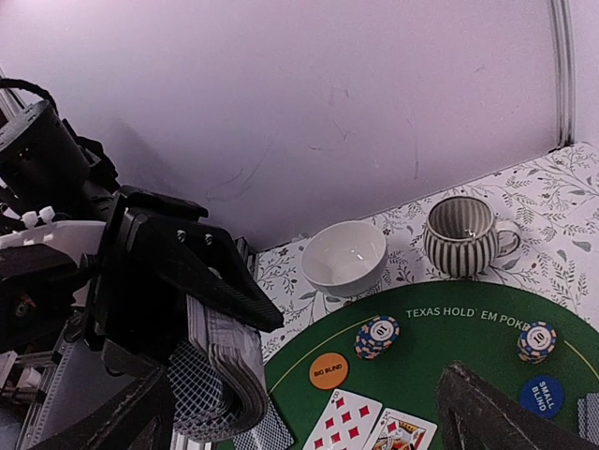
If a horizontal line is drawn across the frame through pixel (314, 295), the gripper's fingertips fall below it.
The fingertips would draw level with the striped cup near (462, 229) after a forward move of 29.2 cm.
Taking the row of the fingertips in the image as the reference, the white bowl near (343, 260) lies above it.
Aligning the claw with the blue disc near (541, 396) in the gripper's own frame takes 23.6 cm to the right and 16.1 cm down.
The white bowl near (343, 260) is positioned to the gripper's right.
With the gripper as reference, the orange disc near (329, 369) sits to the right.
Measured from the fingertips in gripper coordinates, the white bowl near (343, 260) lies 6.1 cm to the right, 15.3 cm down and 32.5 cm forward.
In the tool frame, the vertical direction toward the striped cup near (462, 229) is down.
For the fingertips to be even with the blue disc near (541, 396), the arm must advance 6.4 cm.
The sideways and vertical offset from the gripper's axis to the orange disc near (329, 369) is 3.3 cm to the right and 21.9 cm down.
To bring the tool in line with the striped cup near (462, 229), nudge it right.
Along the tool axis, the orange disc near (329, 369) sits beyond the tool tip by 18.2 cm.
